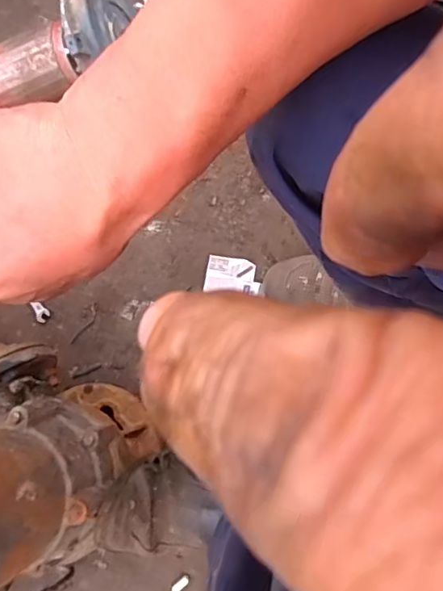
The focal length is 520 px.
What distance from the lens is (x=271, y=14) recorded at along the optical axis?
180mm

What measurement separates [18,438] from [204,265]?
32.2cm

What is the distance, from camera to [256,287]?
2.292 feet

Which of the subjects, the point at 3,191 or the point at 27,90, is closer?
the point at 3,191

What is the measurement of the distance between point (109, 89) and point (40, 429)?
1.363 feet

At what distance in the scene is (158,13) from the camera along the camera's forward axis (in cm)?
19.1

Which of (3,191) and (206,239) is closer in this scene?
(3,191)

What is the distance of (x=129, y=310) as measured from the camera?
736 millimetres

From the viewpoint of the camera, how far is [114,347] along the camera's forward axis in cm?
73.8

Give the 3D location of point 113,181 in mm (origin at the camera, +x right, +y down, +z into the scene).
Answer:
(-43, -48, 212)

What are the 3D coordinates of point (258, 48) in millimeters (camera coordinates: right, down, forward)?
(14, -93, 186)

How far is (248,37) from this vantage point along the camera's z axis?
7.22 inches

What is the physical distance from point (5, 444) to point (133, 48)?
39.2 cm

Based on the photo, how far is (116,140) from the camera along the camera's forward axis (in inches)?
8.02

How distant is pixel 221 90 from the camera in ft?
0.63

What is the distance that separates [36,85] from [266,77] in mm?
561

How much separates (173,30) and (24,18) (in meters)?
0.74

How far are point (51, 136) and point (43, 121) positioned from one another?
0.43 inches

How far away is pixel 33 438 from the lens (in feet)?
1.69

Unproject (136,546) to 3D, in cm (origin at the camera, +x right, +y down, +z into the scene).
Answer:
(-8.3, 24.9, 56.0)
